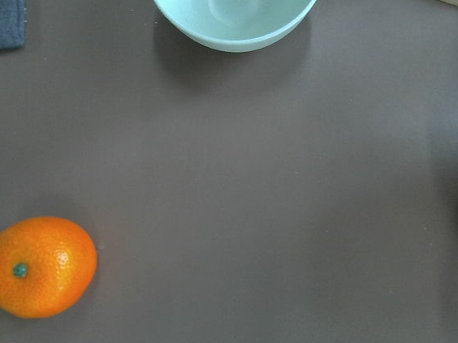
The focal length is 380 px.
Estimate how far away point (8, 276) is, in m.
0.25
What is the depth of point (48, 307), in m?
0.26
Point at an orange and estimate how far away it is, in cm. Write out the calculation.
Position in the image: (43, 257)
Edge pixels: (43, 217), (43, 317)
Span in the image = 317 - 217 = 100 px
Real span ≈ 6.9 cm
Distance = focal length · real span / span in the image = 380 · 6.9 / 100 = 26.2 cm
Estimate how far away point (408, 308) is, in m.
0.29
